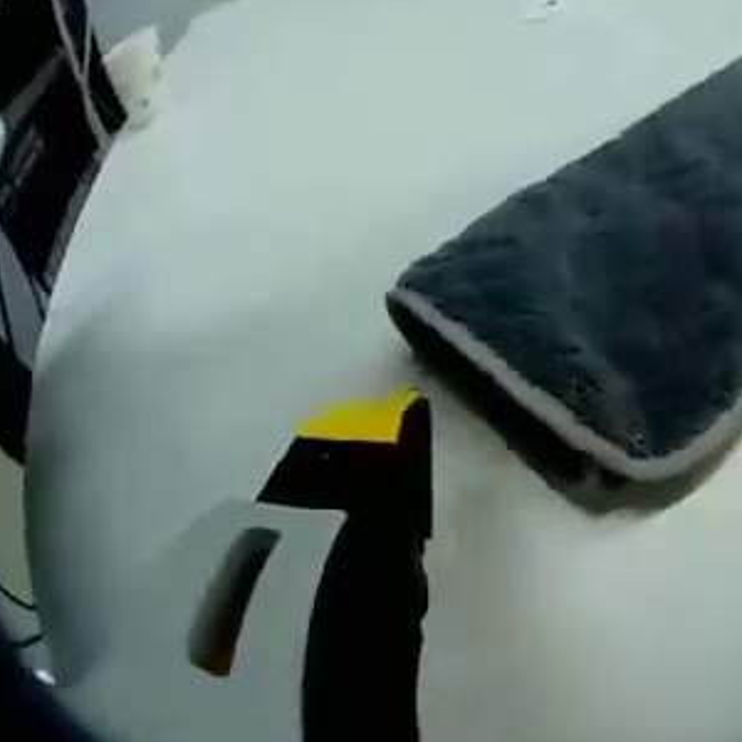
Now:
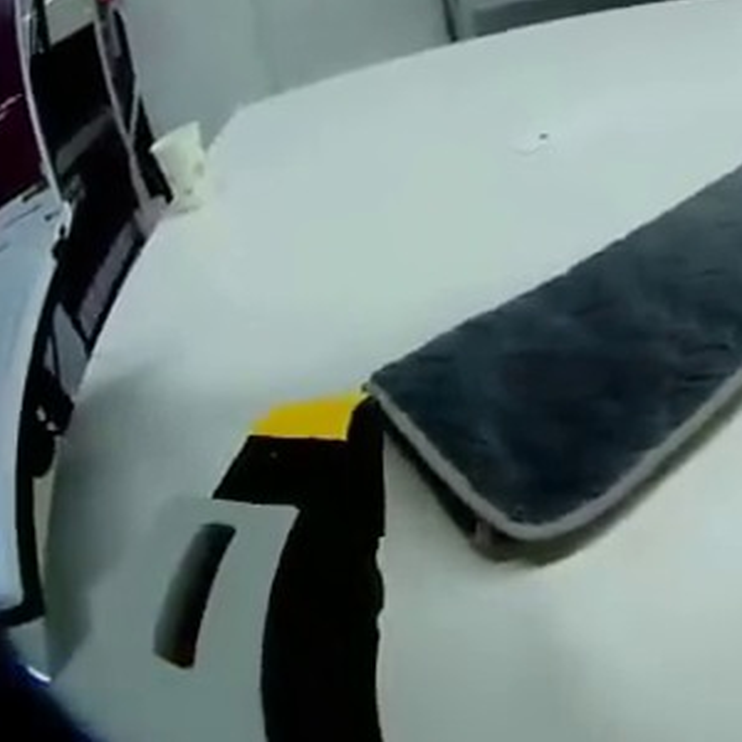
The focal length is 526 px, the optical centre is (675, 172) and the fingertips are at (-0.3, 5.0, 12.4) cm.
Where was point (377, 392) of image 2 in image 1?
[411, 300]
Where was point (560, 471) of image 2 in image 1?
[677, 377]
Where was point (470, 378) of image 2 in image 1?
[538, 267]
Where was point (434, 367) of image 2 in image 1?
[486, 255]
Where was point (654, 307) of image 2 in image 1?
[740, 171]
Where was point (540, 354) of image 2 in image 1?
[618, 232]
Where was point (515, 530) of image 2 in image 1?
[636, 468]
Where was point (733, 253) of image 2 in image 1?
out of view
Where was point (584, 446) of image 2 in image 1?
[701, 342]
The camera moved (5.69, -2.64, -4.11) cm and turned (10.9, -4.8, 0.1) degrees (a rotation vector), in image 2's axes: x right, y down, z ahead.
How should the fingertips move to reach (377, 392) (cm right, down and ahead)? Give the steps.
Same point in image 1: (411, 300)
Lens distortion: too large to triangulate
Depth by eye ≈ 18.3 cm
Right of the camera ≈ -12.7 cm
Down from the camera ≈ 9.3 cm
Offset = (right, down, depth) - fingertips = (-12.7, 9.3, 18.3) - (-0.3, 5.0, 12.4) = (-12.4, 4.3, 5.9) cm
Between the fingers? no
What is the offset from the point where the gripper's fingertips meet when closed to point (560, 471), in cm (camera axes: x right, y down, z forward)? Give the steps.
Same point in image 1: (677, 377)
Lens distortion: too large to triangulate
Depth by eye ≈ 17.3 cm
Right of the camera ≈ -4.4 cm
Down from the camera ≈ 11.3 cm
Offset = (right, down, depth) - fingertips = (-4.4, 11.3, 17.3) - (-0.3, 5.0, 12.4) = (-4.1, 6.3, 4.9) cm
Between the fingers? no
